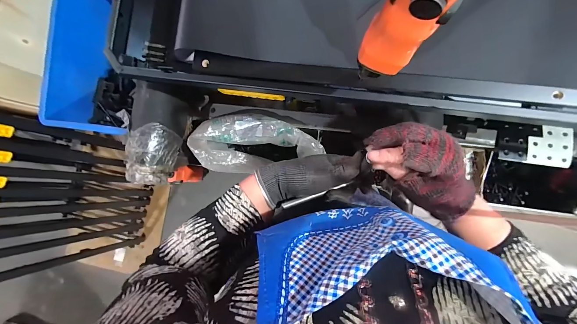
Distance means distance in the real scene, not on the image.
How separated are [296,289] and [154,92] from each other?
1.618 ft

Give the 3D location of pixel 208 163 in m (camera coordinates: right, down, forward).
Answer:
(-0.178, 0.002, 0.573)

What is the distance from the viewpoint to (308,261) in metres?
0.227

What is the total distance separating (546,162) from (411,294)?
528 mm

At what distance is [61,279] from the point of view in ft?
5.322

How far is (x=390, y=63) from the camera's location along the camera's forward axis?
0.259 m

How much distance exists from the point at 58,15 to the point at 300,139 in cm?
90.6

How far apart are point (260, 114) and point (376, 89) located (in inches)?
10.81

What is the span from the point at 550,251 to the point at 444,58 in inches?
61.05

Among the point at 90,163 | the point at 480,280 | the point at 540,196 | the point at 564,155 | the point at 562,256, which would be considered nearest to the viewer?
the point at 480,280

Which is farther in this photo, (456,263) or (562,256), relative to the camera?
(562,256)

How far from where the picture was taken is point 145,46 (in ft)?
1.712

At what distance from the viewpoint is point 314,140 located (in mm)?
577

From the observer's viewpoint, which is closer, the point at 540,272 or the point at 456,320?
the point at 456,320

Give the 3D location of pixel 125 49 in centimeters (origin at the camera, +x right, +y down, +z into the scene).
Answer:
(-31.2, -21.6, 49.3)

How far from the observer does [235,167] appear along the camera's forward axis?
0.602m

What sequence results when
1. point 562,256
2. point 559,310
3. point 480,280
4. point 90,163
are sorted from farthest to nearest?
point 90,163
point 562,256
point 559,310
point 480,280

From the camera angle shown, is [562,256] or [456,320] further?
[562,256]

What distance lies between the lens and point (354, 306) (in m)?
0.198

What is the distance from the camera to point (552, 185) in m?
0.600

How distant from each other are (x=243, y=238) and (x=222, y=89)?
27.0cm

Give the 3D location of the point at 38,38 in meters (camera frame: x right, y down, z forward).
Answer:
(-0.762, -0.377, 0.784)

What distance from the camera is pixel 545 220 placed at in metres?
0.276
